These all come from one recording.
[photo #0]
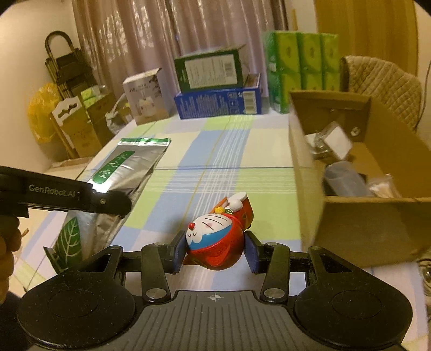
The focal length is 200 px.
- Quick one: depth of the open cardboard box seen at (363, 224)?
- approximately 0.152 metres
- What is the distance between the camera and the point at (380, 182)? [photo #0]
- approximately 0.279 metres
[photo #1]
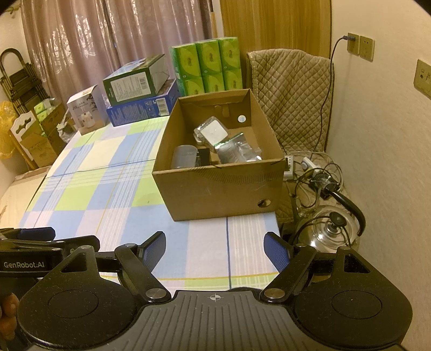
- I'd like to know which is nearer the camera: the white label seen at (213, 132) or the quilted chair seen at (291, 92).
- the white label
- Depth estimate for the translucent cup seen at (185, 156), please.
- approximately 0.425 metres
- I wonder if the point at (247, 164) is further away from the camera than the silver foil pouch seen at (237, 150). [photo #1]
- no
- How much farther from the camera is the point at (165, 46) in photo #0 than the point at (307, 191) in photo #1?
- 0.521 metres
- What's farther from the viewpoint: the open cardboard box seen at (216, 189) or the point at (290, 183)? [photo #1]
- the point at (290, 183)
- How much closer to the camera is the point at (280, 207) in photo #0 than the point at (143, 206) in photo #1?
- 0.127 metres
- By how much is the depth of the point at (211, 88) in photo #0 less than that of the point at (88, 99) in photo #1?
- 0.105 metres
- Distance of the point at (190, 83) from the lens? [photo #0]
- approximately 0.581 metres
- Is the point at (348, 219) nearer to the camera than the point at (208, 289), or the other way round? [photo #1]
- the point at (208, 289)
